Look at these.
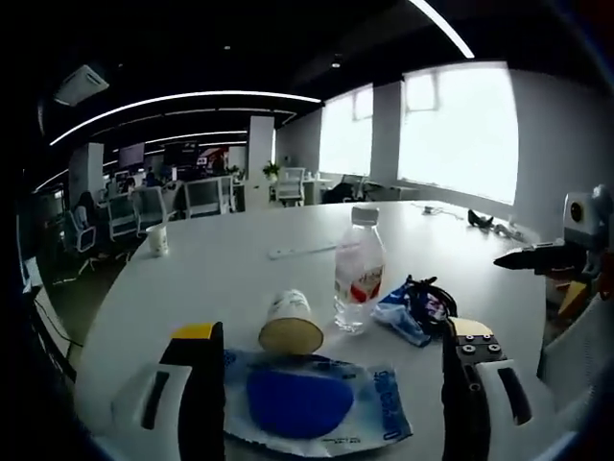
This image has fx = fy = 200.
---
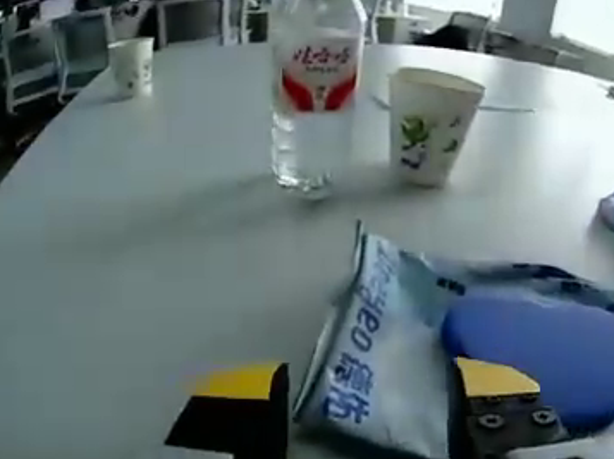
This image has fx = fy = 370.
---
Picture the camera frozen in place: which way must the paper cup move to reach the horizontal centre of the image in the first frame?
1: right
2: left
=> 1: right
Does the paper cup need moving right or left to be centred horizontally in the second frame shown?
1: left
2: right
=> 1: left
